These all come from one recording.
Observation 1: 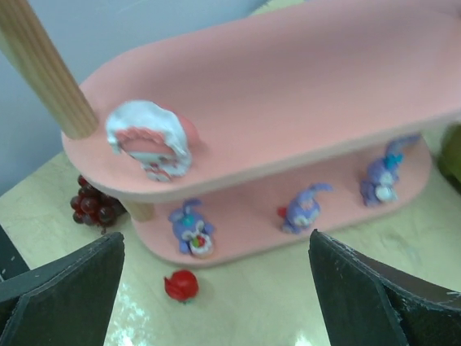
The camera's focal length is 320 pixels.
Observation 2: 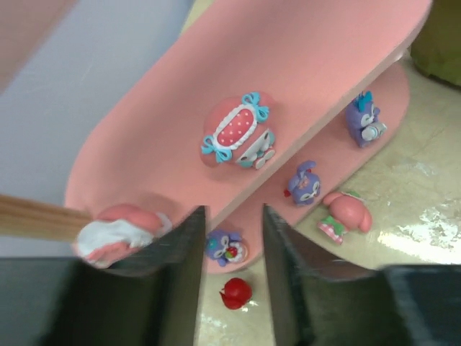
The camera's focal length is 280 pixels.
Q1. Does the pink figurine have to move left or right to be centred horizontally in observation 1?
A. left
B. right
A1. B

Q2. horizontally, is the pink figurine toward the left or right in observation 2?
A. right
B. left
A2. A

